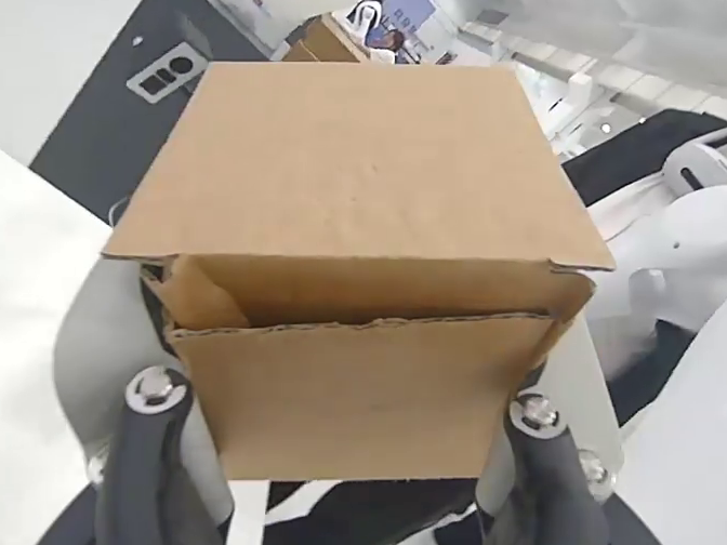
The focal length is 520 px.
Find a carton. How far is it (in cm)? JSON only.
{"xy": [359, 182], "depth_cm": 9.6}
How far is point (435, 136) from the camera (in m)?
0.108
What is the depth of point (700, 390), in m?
0.354
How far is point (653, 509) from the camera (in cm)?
35.0
